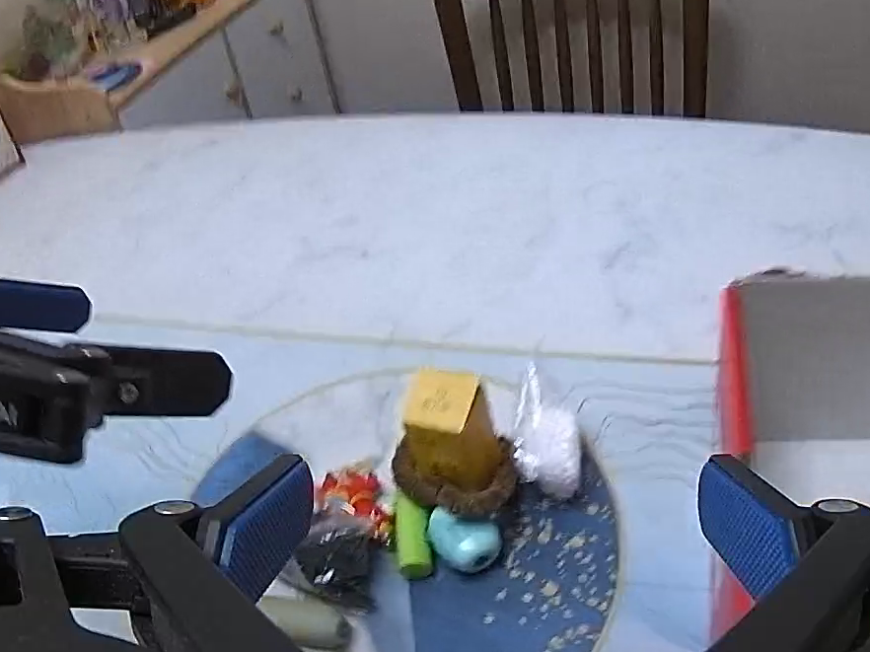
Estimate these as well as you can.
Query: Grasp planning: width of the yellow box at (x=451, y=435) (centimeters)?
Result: about 4.0 cm
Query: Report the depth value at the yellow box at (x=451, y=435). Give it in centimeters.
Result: about 32.4 cm
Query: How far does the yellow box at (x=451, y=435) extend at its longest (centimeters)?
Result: about 6.2 cm
